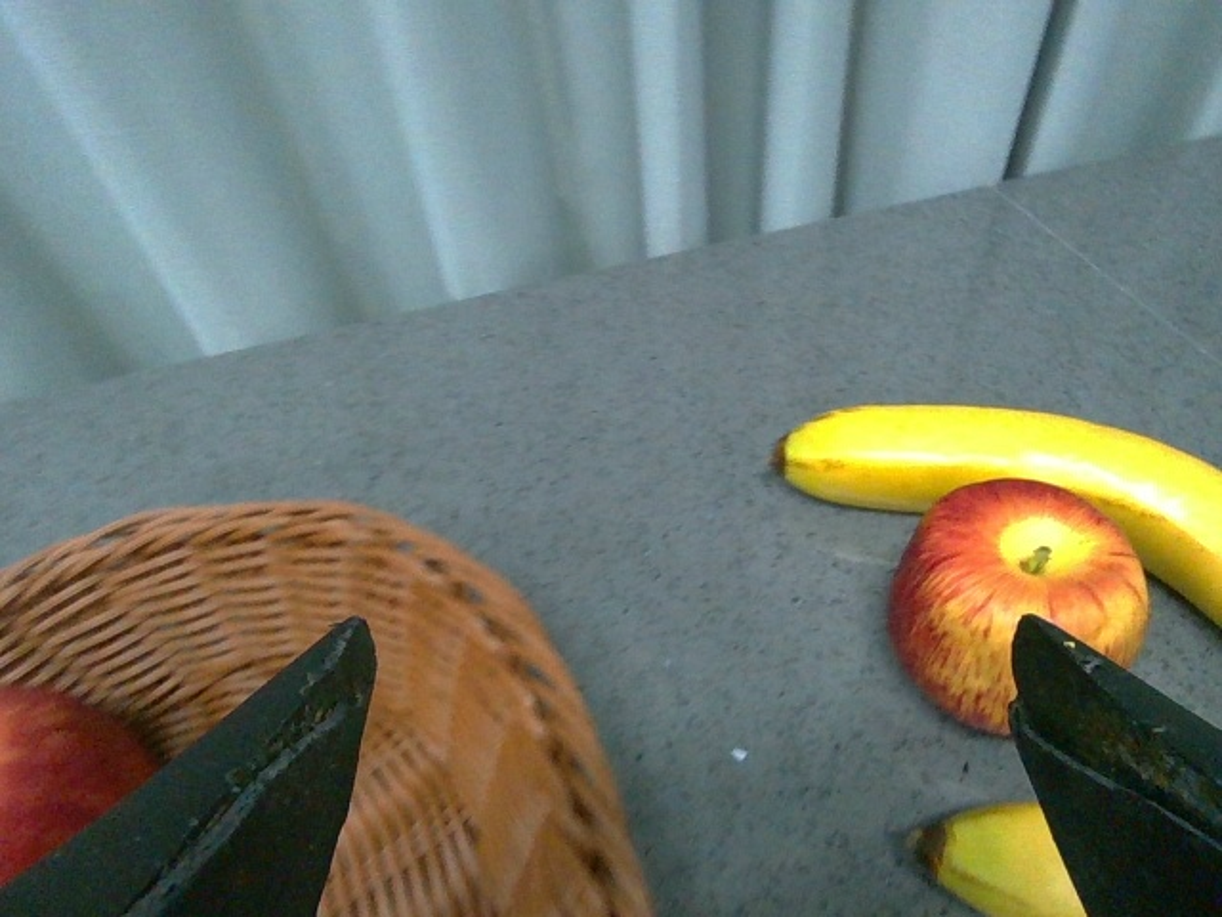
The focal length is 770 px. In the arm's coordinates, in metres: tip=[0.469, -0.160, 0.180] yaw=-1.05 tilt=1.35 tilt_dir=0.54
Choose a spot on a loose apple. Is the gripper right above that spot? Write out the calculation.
Loose apple: at (1016, 598)
Where the gripper would land: below the picture
Offset right in the picture ≈ 0.093 m
Offset up in the picture ≈ 0.066 m
Picture right, in the arm's axes = (cos(yaw), sin(yaw)) = (cos(-1.05), sin(-1.05)) = (0.498, -0.867)
Picture up, in the arm's axes = (-sin(yaw), cos(yaw)) = (0.867, 0.498)
Move = offset right * picture right + offset up * picture up = 0.093 * (0.498, -0.867) + 0.066 * (0.867, 0.498) = (0.104, -0.048) m
Goal = tip + move = (0.469, -0.160) + (0.104, -0.048) = (0.573, -0.208) m
Distance to move = sqrt(0.104^2 + (-0.048)^2) = 0.115 m
Lined up (within 0.02 m)? 0.115 >= 0.02, so no
